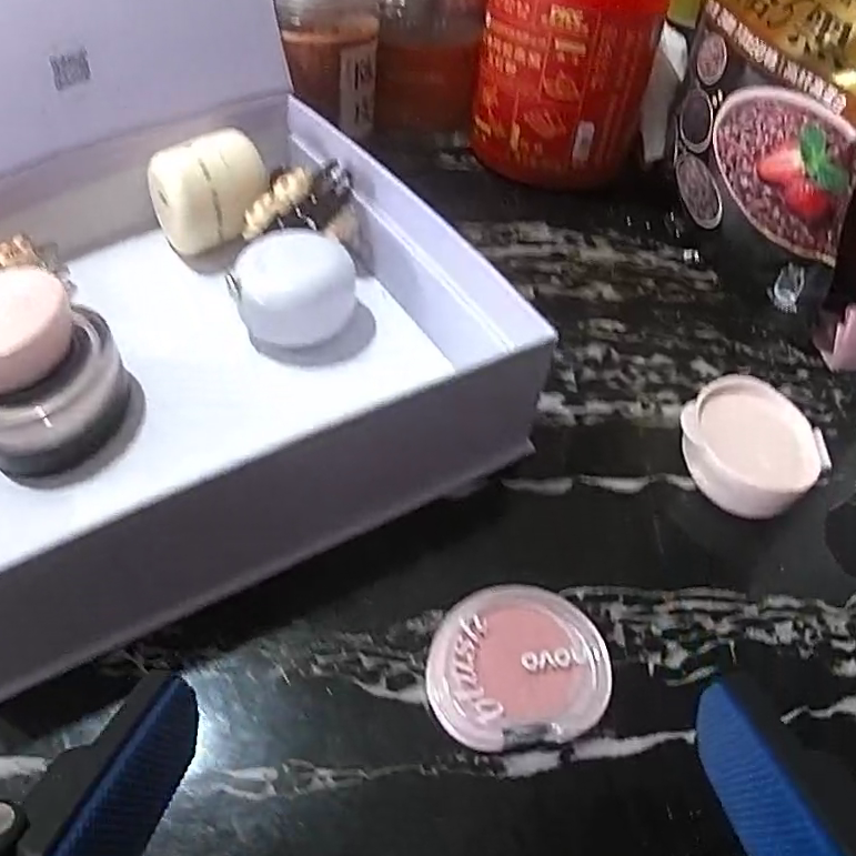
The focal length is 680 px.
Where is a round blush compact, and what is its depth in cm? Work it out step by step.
Location: (517, 666)
Edge pixels: (425, 678), (610, 654)
Size in the image = sqrt((610 - 425)^2 + (678 - 654)^2) = 187 px
True size: about 5.7 cm
Depth = focal length * true size / size in the image = 680 * 5.7 / 187 = 20.7 cm
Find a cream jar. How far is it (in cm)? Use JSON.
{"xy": [202, 185], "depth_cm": 27.1}
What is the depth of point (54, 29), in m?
0.235
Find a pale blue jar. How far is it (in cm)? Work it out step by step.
Location: (296, 289)
Edge pixels: (239, 313), (357, 272)
Size in the image = sqrt((357 - 239)^2 + (313 - 272)^2) = 125 px
True size: about 4.9 cm
Depth = focal length * true size / size in the image = 680 * 4.9 / 125 = 26.7 cm
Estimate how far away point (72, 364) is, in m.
0.218
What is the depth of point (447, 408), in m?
0.207
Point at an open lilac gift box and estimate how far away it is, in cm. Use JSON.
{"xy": [207, 482], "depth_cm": 16.9}
